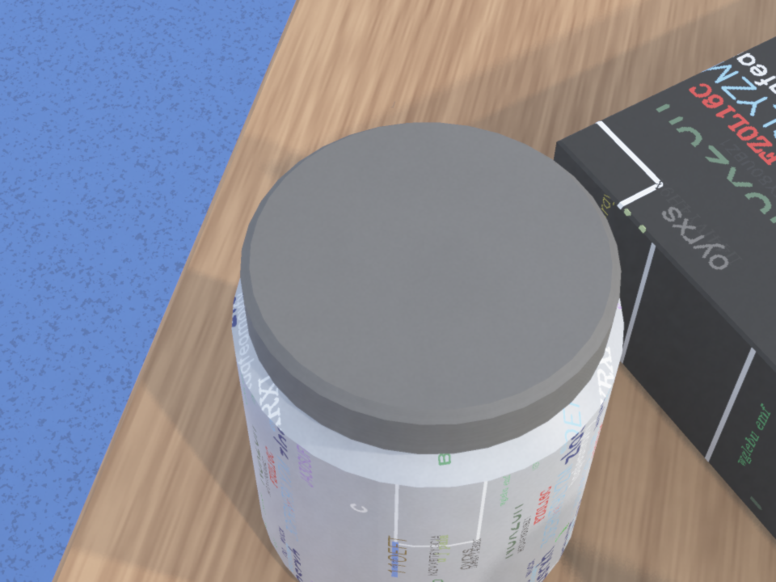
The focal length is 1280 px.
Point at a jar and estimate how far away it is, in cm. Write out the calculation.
Pixel: (425, 356)
Opposite edges: (235, 352), (622, 352)
Span in pixels = 622 − 235 = 387 px
True span ≈ 7.9 cm
Distance from the camera = focal length × true span / span in pixels = 1280 × 7.9 / 387 = 26.1 cm
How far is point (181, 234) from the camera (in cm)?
140.0
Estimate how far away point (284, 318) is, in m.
0.244
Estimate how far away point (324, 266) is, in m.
0.251
